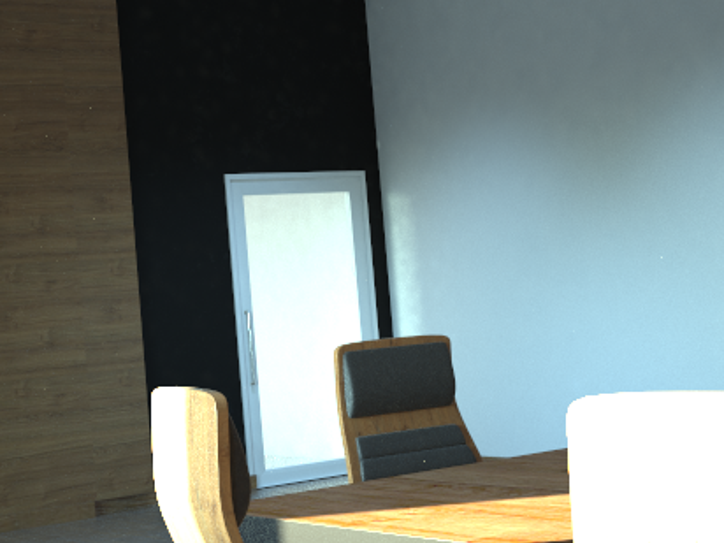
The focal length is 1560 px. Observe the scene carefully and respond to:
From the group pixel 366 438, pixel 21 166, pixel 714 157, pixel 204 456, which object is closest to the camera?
pixel 204 456

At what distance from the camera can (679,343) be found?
9.25 metres

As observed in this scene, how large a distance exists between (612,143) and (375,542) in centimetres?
689

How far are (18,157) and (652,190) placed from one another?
3.89 meters

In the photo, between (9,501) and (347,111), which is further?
(347,111)

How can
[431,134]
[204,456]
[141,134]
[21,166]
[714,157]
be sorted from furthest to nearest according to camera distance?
[431,134] > [141,134] > [21,166] > [714,157] > [204,456]

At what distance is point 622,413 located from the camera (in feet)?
5.40

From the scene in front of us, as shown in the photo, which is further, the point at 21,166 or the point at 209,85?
the point at 209,85

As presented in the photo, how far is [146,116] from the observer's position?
10.3 metres

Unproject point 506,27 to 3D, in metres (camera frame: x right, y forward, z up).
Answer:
(0.95, 10.27, 1.61)

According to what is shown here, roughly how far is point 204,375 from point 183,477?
802 cm

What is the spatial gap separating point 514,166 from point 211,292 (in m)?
2.19

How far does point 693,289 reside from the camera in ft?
30.0

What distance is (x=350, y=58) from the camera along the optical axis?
11.4m

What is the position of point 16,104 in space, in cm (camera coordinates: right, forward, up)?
(-216, 964, 104)

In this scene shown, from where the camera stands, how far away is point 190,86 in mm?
10525

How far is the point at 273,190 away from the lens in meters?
10.9

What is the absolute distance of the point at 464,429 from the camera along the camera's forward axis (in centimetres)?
451

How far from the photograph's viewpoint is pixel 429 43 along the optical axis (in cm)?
1090

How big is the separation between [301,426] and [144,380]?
136 centimetres

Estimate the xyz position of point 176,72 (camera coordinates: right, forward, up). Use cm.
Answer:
(-126, 1046, 134)

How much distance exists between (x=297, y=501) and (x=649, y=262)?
620 cm

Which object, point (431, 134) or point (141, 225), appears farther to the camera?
point (431, 134)
